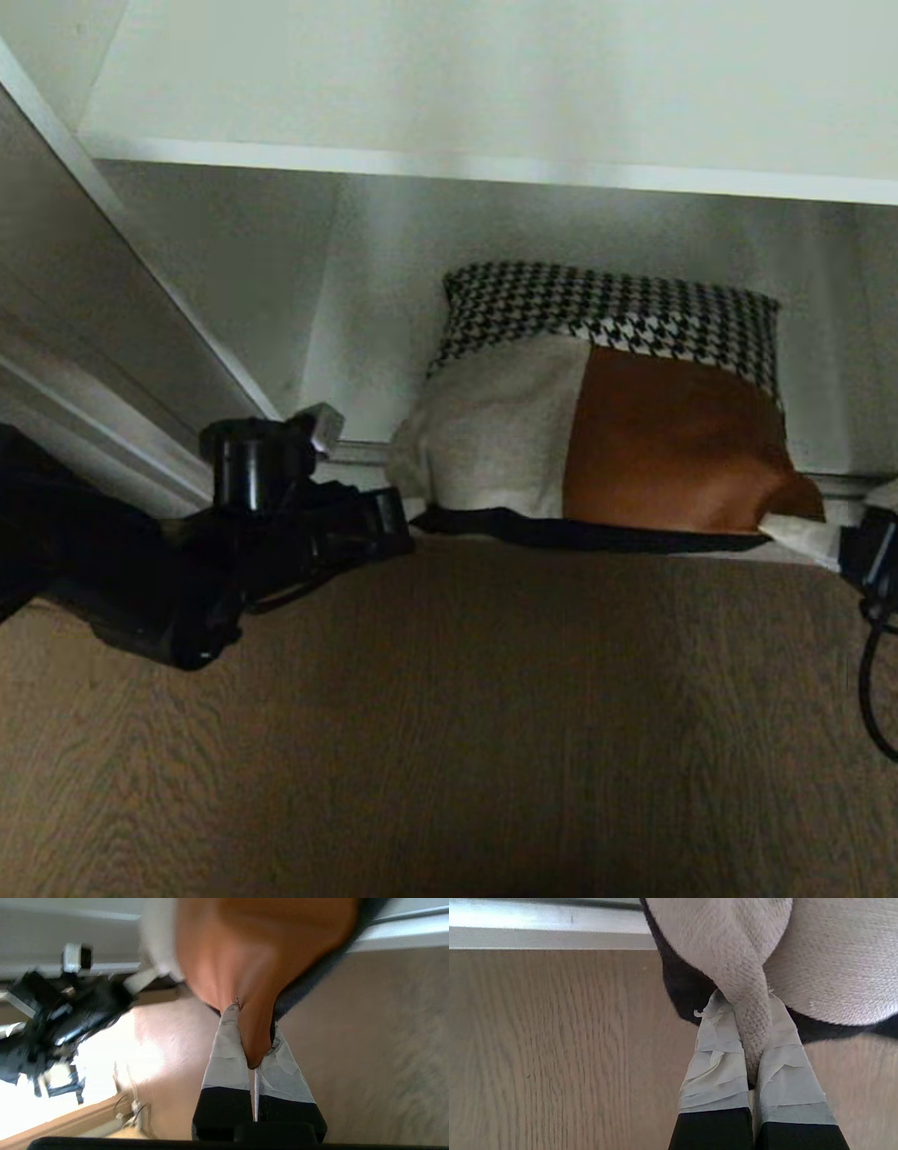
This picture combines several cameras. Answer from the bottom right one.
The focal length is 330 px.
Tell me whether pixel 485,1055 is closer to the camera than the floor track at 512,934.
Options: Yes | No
No

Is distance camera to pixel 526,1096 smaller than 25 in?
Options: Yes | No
Yes

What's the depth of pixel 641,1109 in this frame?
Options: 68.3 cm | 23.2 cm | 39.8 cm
39.8 cm

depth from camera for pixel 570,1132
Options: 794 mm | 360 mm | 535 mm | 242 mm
360 mm

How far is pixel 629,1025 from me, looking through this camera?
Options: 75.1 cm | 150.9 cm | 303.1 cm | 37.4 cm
37.4 cm

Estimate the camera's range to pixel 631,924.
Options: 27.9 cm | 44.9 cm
27.9 cm

